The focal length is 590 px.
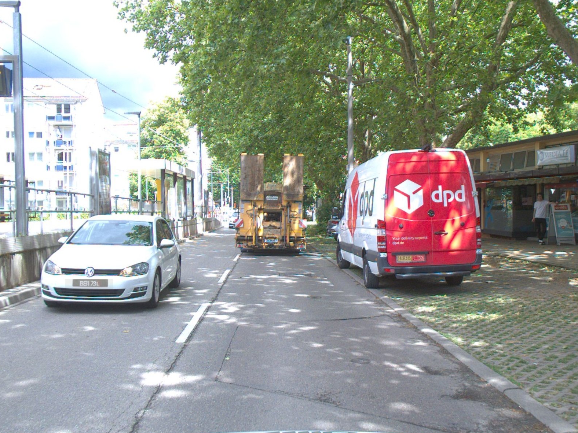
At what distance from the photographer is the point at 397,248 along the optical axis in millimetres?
10800

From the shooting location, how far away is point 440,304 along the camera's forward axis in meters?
9.74

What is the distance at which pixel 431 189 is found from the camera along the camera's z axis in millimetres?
10828

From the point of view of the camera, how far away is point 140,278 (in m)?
9.38

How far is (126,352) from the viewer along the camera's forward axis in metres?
6.49

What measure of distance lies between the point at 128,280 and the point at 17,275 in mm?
2676

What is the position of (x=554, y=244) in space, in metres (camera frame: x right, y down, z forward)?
(9.35, 0.93, 20.98)

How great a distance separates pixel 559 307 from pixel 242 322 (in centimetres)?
470

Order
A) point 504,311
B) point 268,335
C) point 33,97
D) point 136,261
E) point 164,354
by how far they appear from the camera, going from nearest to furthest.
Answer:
point 164,354, point 268,335, point 504,311, point 136,261, point 33,97

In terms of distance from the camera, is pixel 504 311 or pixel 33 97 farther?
pixel 33 97

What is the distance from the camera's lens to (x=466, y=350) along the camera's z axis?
21.5 feet

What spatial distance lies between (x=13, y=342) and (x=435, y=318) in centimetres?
560

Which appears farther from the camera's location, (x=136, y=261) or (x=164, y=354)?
(x=136, y=261)

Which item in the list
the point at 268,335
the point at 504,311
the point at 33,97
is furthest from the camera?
the point at 33,97

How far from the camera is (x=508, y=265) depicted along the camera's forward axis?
51.4 feet

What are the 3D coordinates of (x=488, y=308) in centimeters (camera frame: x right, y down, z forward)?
(306, 136, 917)

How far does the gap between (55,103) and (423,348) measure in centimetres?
7104

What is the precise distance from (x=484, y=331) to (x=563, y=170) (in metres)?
16.0

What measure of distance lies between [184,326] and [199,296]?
2.89 meters

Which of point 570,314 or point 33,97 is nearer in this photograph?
point 570,314

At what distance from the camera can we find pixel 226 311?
9.39 meters

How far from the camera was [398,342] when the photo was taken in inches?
277

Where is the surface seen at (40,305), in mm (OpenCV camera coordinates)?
(-4059, 1382, 9615)
